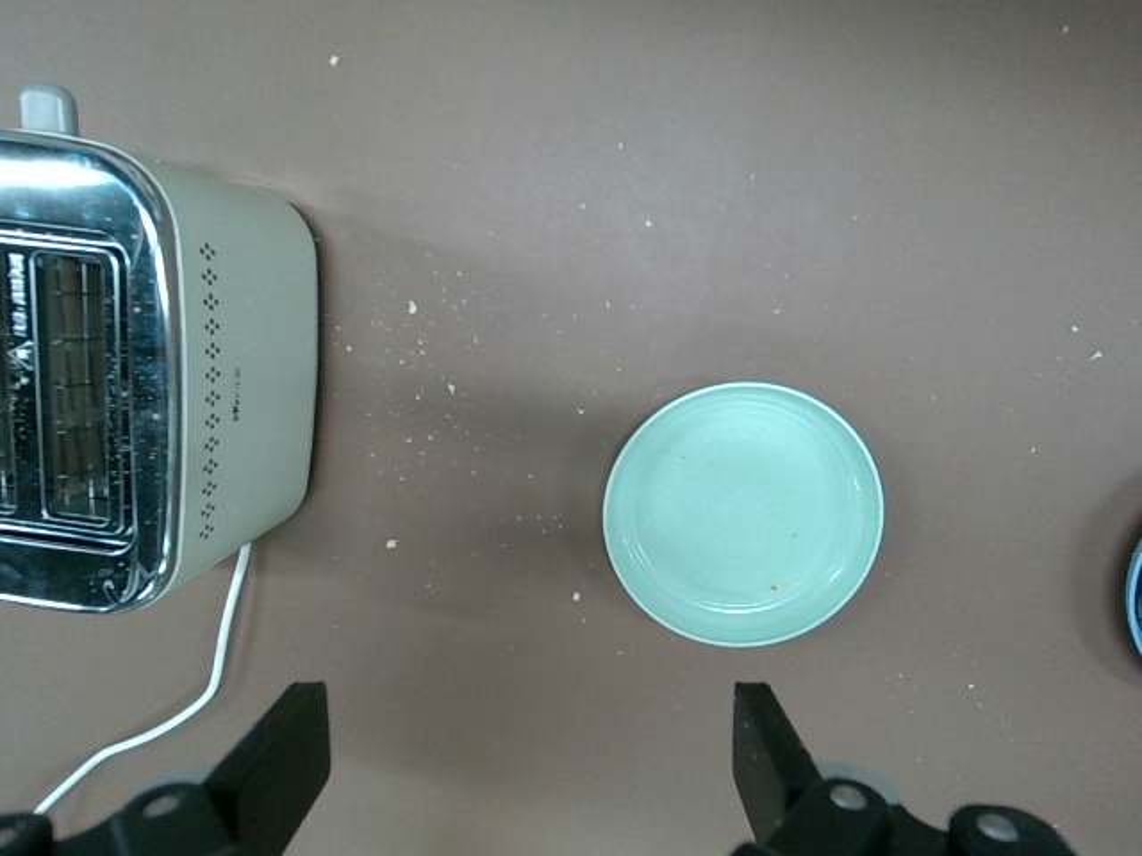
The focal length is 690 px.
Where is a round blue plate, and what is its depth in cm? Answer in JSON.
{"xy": [743, 507], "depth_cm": 51.5}
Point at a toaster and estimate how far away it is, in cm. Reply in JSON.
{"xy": [161, 298], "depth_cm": 33.7}
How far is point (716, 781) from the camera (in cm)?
56.8
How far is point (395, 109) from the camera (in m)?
0.483
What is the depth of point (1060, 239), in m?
0.466
